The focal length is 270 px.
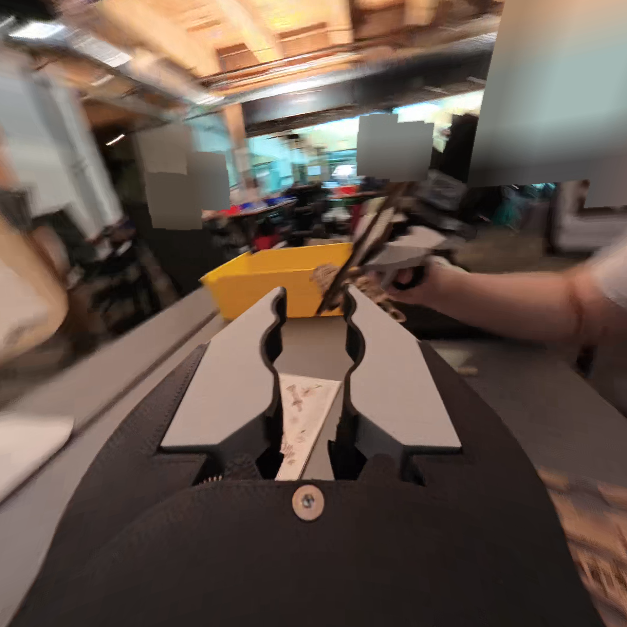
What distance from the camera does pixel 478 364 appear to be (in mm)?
347

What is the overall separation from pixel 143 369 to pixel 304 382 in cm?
28.2

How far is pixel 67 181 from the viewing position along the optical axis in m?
4.32

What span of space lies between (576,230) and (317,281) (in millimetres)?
750

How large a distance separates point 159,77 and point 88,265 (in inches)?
146.61

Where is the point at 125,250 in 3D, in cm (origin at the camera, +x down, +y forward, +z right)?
(-50.5, 221.0, -149.9)

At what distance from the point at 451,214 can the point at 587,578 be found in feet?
0.95

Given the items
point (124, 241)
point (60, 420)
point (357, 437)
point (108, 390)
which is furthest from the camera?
point (124, 241)

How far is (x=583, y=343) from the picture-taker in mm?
364

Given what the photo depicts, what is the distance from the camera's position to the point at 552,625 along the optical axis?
0.04 meters

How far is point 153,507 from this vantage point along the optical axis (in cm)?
5.4

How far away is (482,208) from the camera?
399.4 cm

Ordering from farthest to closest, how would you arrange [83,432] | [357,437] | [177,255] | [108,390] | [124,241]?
[124,241]
[177,255]
[108,390]
[83,432]
[357,437]

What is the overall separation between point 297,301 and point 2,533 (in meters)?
0.43

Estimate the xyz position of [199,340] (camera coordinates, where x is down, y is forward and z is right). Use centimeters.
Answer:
(5.3, 52.5, -21.6)

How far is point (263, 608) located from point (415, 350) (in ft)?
0.23

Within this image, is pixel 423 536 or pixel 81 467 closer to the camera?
pixel 423 536

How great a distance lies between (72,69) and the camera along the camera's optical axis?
4005mm

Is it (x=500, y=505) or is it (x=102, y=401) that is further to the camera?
(x=102, y=401)

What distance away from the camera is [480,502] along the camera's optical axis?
0.05 meters

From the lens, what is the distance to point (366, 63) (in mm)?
4728

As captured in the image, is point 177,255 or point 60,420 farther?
point 177,255

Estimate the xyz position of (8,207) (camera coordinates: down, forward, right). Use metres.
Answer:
(-0.701, 1.840, -2.013)
